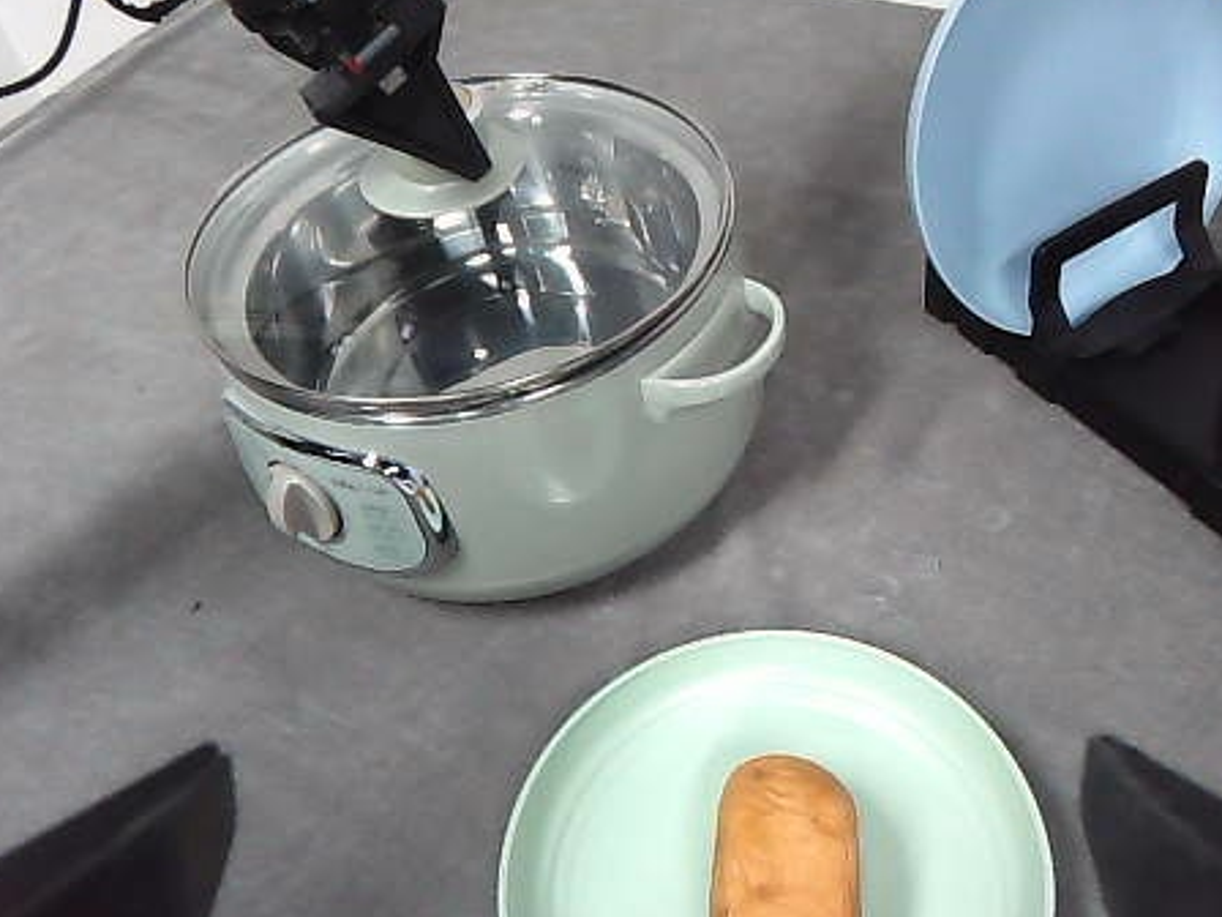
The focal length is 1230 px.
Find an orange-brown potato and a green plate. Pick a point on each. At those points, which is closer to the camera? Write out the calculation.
Orange-brown potato: at (784, 899), depth: about 41.0 cm
Green plate: at (609, 850), depth: about 47.8 cm
Comparison: 41.0 < 47.8
Closer: orange-brown potato
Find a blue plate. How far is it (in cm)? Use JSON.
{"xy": [1086, 64], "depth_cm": 59.6}
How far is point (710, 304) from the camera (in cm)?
50.8
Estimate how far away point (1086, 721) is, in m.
0.496
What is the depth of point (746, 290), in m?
0.520
